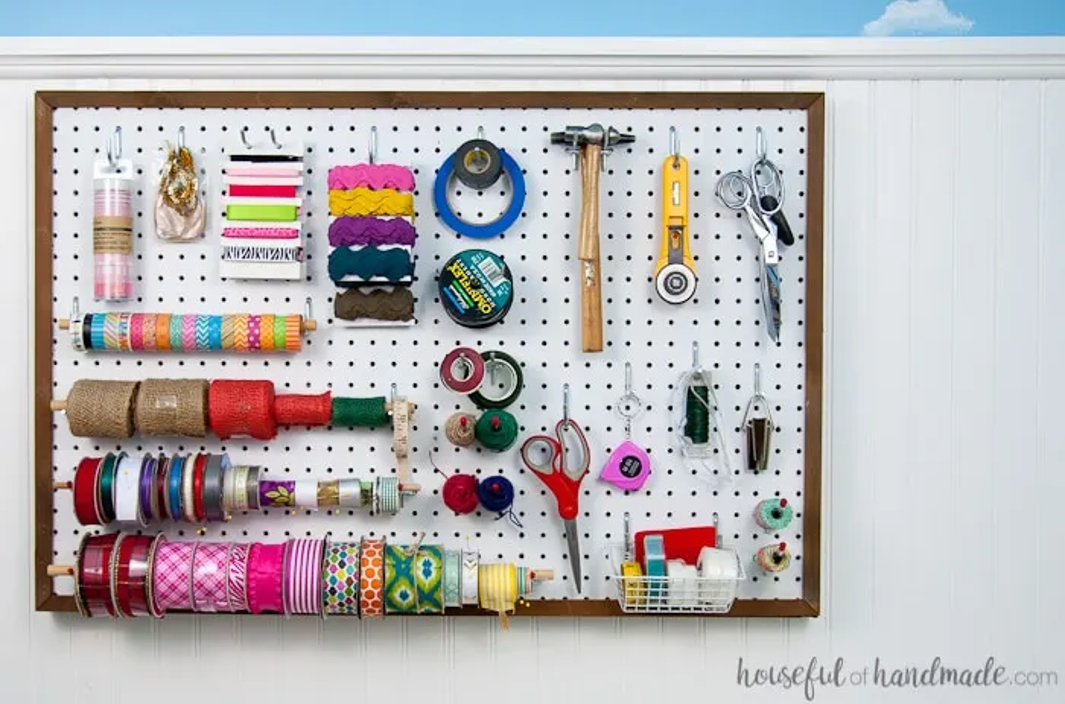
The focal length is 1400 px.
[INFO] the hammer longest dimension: 0.3 metres.
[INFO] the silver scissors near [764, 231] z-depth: 1.8 metres.
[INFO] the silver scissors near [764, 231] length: 0.2 metres.
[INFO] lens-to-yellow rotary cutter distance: 1.8 metres.
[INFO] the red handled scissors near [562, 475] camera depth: 1.8 metres.
